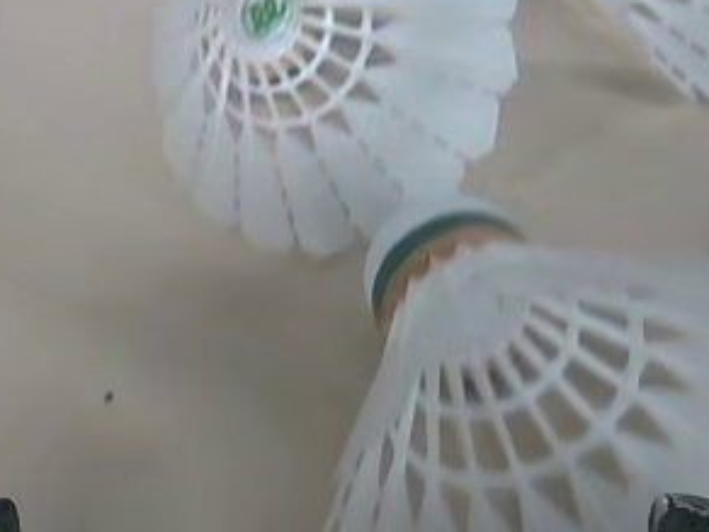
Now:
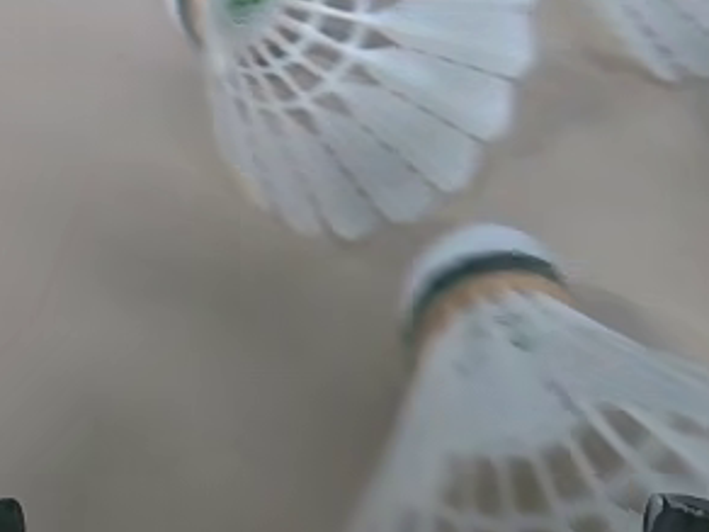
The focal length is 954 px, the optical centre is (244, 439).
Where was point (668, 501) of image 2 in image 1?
on the gripper
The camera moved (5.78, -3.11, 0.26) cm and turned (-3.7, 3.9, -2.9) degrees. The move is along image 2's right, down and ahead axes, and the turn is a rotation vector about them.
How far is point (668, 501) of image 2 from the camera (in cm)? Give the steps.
In image 1: it moves with the camera, so can't triangulate
Estimated depth ~ 9.8 cm
